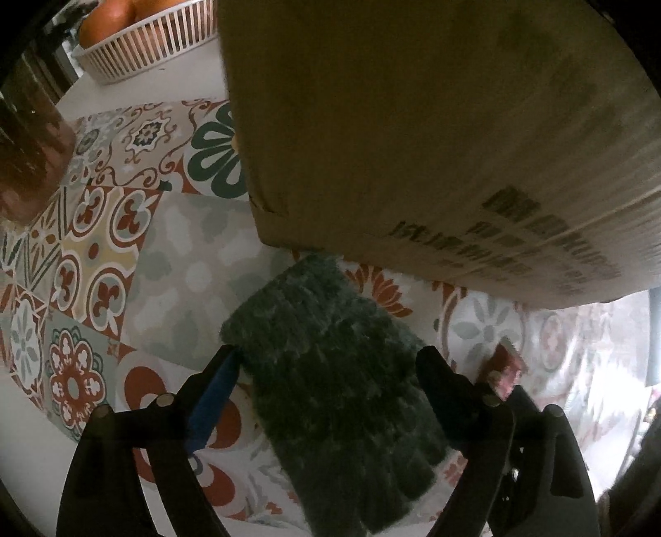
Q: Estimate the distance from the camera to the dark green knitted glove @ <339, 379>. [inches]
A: 4.0 in
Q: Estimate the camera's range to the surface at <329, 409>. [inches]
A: 3.8 in
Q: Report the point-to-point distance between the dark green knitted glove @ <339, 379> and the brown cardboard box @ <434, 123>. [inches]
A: 3.8 in
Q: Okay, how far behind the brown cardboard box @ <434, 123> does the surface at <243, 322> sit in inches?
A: 2.6 in
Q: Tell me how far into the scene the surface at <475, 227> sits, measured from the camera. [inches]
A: 2.8 in
